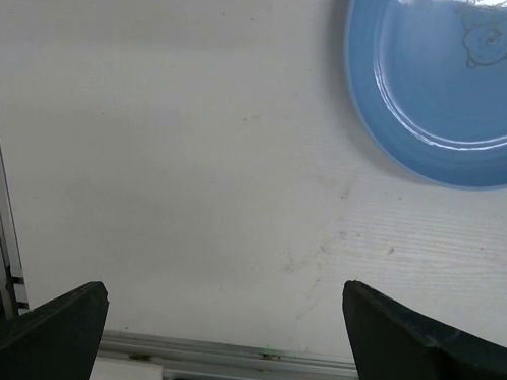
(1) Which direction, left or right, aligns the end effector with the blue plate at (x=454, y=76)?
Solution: I'm going with right.
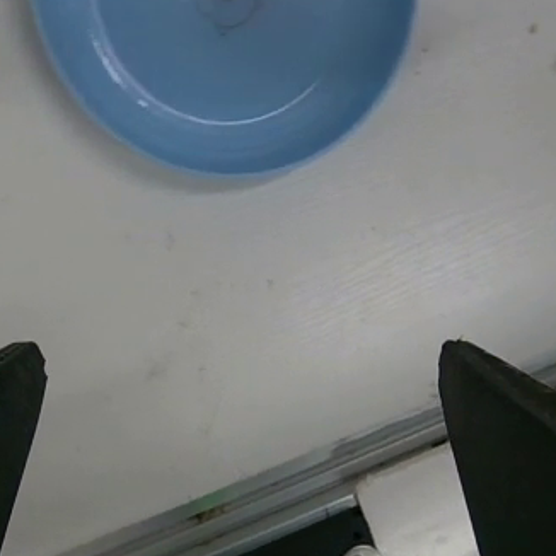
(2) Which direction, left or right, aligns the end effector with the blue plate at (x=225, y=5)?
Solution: I'm going with left.
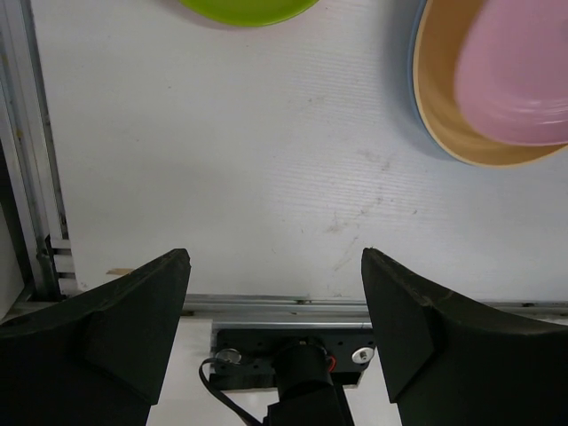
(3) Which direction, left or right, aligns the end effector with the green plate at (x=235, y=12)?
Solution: I'm going with left.
